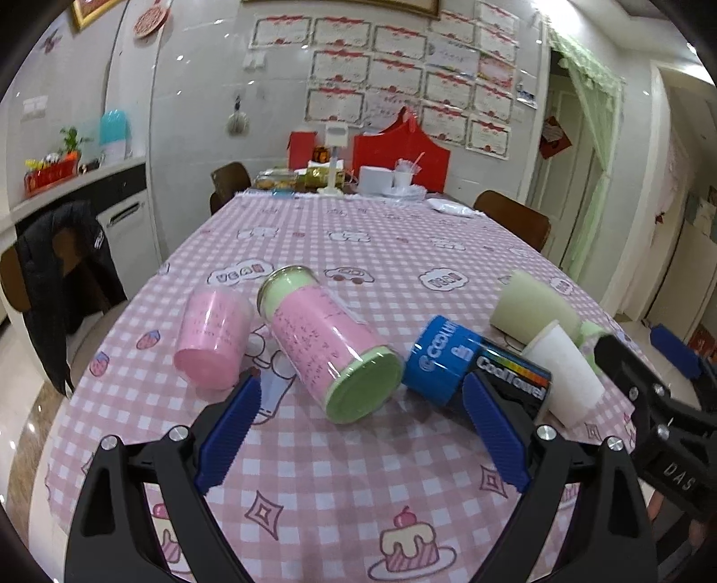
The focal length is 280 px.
How much is the width of the pink jar @ (331, 345)? No need to be exact. Not visible? Then just say 'absent'.
55mm
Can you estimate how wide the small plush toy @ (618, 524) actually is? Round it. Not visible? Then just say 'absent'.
absent
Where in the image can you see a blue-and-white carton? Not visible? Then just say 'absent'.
absent
Locate a pink cup and estimate the distance from the camera (mm). Not visible? Then just say 'absent'.
(210, 337), 177mm
